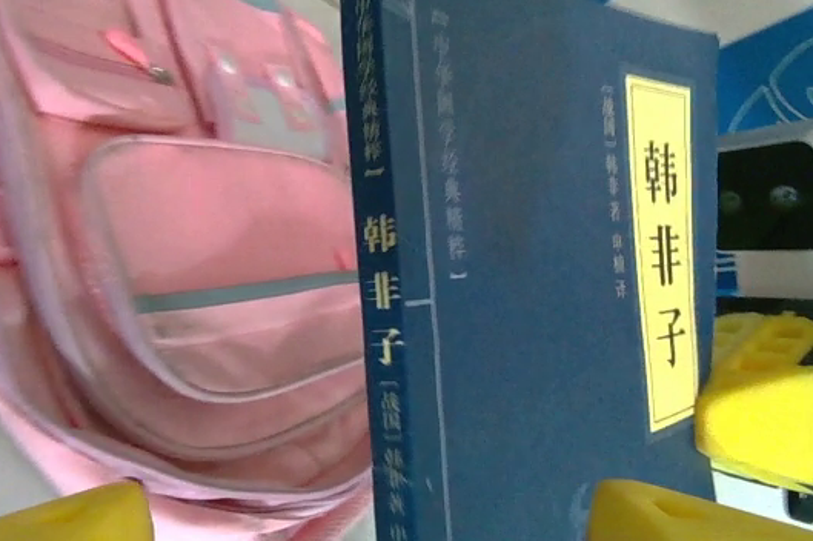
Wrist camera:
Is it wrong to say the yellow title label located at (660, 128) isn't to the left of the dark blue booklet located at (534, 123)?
No.

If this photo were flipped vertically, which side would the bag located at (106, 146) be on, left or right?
Left.

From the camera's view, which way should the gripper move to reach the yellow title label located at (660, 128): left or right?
Right.

